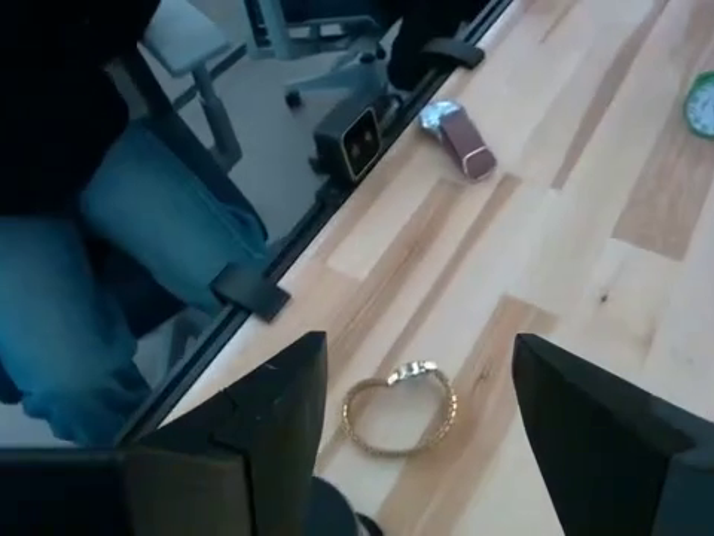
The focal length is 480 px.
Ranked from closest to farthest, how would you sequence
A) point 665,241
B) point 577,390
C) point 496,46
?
point 577,390
point 665,241
point 496,46

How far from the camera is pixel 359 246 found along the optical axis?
355 mm

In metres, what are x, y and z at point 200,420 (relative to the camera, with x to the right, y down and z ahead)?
(-0.021, 0.021, 0.067)

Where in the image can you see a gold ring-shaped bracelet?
(402,405)

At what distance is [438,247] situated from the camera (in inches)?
13.48

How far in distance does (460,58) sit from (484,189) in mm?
163

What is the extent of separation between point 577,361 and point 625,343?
22.8 centimetres

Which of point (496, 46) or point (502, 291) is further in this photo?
point (496, 46)

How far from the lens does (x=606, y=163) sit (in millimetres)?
360

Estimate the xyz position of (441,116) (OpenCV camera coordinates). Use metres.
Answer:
(0.066, -0.119, 0.379)

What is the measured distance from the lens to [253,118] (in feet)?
5.209

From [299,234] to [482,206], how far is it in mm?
139

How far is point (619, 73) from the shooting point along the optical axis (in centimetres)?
41.4

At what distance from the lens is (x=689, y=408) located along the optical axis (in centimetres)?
25.3

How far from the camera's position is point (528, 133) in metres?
0.392

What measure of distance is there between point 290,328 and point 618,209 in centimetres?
24.4

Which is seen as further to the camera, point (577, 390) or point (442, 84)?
point (442, 84)

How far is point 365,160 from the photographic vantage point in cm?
38.1
